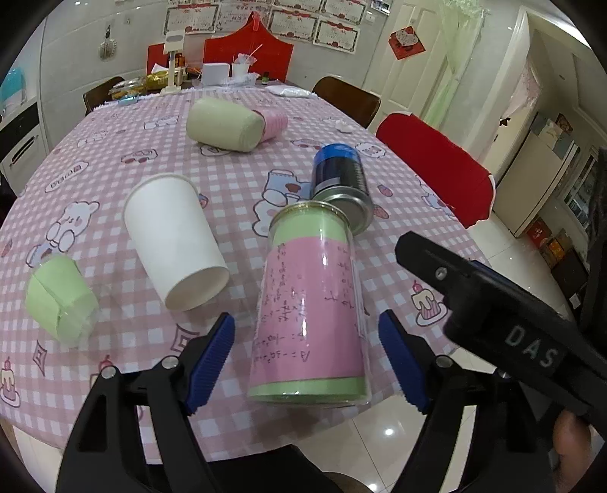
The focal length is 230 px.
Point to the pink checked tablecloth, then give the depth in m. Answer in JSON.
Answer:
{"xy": [125, 167], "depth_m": 0.255}

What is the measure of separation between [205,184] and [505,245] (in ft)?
10.37

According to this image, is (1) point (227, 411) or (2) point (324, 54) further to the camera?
(2) point (324, 54)

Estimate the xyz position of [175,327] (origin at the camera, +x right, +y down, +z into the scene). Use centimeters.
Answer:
(-9.7, 5.5, 14.9)

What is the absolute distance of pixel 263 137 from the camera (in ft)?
1.10

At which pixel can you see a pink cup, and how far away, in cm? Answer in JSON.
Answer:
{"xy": [273, 123], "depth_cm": 33.6}

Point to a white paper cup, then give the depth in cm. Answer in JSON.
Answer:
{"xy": [173, 238], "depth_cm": 13.3}

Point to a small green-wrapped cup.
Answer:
(61, 299)

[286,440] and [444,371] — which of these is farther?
[286,440]

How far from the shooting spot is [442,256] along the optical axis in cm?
8.8

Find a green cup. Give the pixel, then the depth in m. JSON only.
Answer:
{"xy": [224, 125], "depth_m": 0.279}

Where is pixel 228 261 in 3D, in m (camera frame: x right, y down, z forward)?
(-0.068, 0.007, 0.200)

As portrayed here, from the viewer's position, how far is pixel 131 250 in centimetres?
17.8

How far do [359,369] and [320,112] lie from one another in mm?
668

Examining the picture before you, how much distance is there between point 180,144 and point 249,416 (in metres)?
0.39

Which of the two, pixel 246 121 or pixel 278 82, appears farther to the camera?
pixel 278 82

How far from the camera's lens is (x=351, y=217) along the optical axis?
0.21 metres

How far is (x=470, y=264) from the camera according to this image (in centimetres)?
7.1

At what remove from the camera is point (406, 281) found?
0.23 meters

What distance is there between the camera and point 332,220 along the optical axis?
0.16 metres

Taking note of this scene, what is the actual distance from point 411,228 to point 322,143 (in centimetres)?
23.8

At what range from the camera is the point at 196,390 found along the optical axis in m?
0.07
